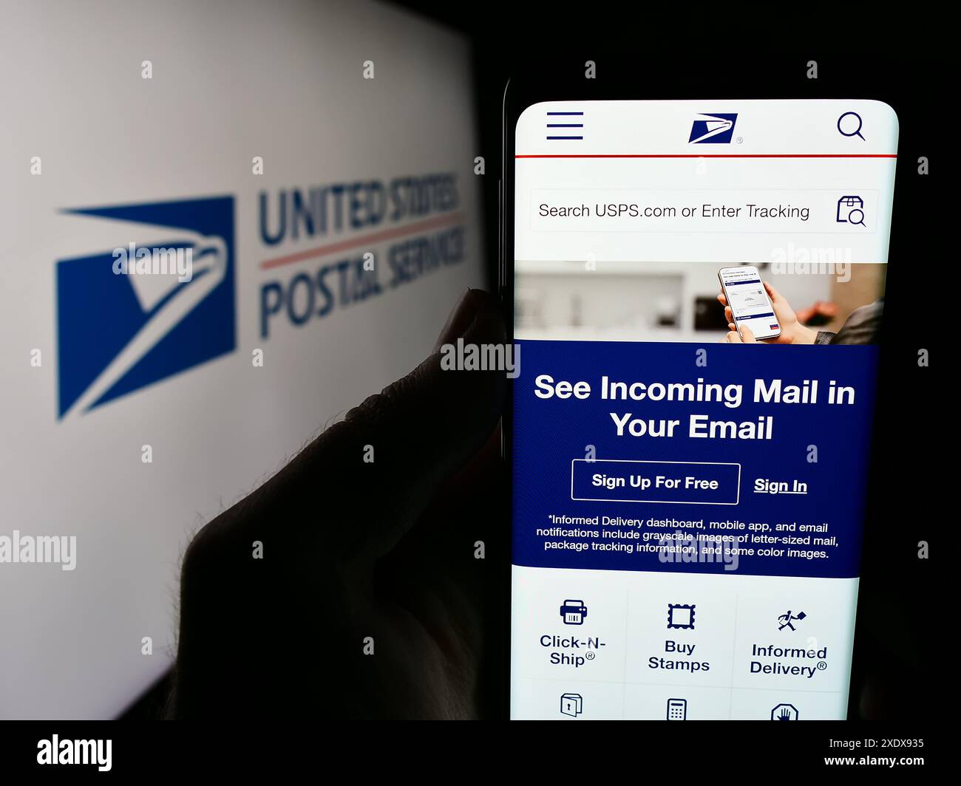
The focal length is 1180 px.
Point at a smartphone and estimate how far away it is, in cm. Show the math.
Location: (678, 411)
Opposite edges: (678, 718), (697, 89)
Apparent size = √((697 - 678)² + (718 - 89)²) = 629 px
Physical size ≈ 11.8 cm
Depth = focal length × physical size / apparent size = 1180 × 11.8 / 629 = 22.1 cm
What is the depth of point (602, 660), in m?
0.233
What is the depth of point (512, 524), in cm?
22.8
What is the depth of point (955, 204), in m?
0.213
